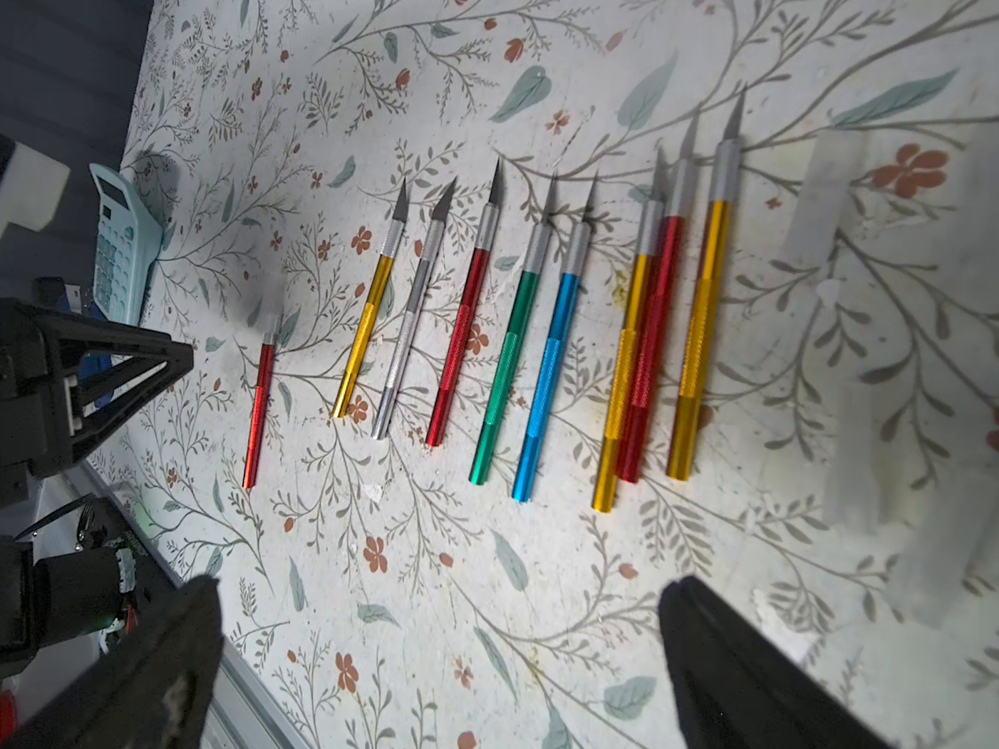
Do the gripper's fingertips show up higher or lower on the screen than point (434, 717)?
higher
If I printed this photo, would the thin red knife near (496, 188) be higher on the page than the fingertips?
yes
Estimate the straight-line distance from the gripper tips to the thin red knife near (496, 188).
18.1 centimeters
